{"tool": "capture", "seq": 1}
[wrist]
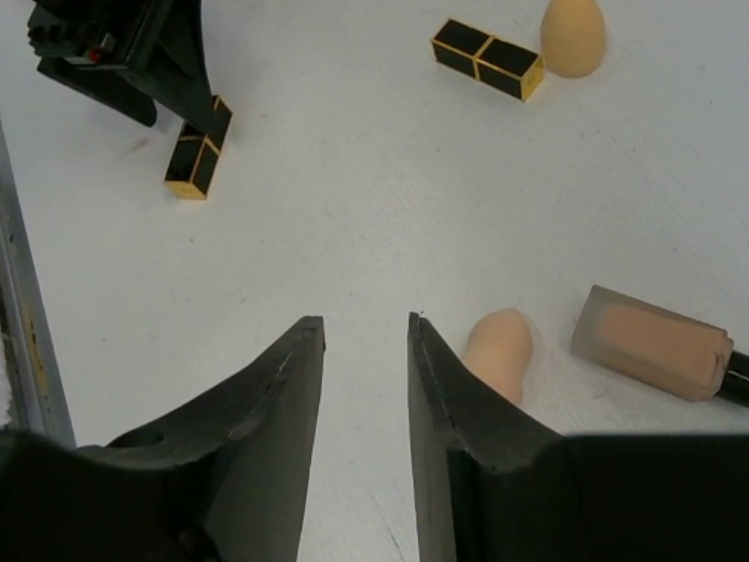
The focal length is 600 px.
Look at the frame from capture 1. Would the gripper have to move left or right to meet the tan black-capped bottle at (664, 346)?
right
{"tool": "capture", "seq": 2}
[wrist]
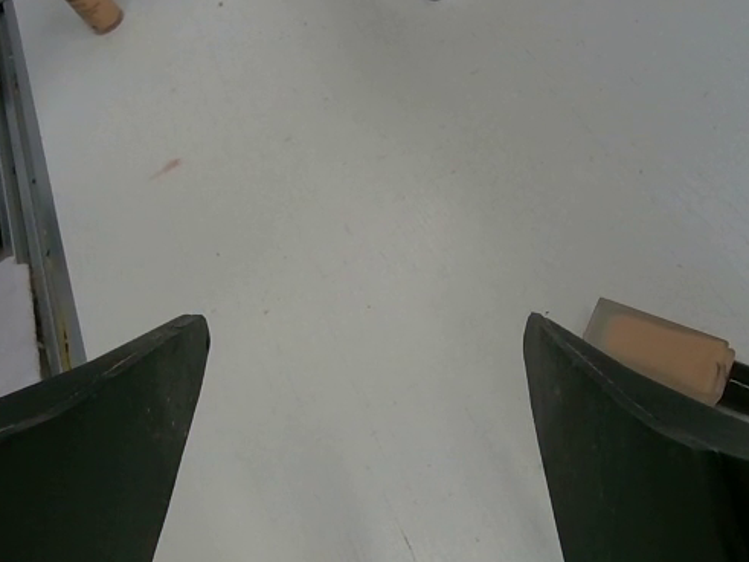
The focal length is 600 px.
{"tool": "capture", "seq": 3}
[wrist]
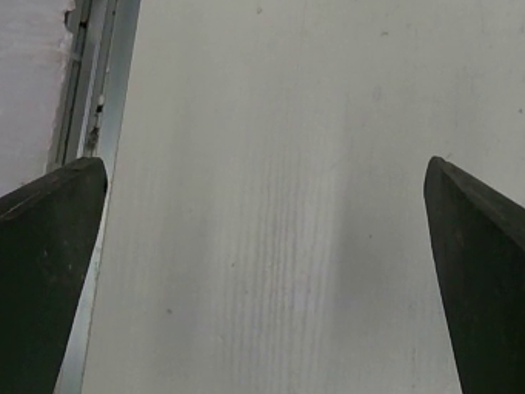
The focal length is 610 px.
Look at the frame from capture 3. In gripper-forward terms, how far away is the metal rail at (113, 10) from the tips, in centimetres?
17.3
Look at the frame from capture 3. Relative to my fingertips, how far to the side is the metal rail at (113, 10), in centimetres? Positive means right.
-9.3
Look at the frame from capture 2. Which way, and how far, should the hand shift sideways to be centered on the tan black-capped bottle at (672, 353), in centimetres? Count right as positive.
14.5
